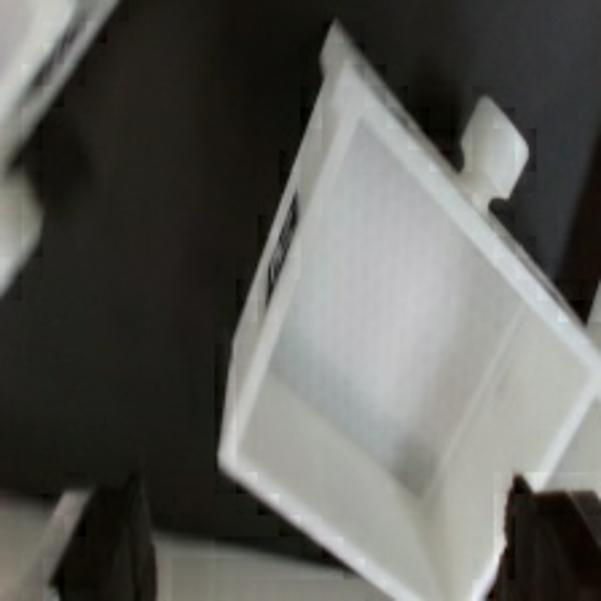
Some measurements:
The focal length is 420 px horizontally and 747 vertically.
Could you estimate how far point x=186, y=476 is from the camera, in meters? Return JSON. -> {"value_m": 0.197}
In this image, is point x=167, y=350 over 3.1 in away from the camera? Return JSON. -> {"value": true}
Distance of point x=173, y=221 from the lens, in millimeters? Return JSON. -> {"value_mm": 168}
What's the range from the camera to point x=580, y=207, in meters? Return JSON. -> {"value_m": 0.173}
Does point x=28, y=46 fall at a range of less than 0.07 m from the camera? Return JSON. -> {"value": false}
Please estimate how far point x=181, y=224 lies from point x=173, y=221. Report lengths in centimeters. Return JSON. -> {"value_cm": 0.3}
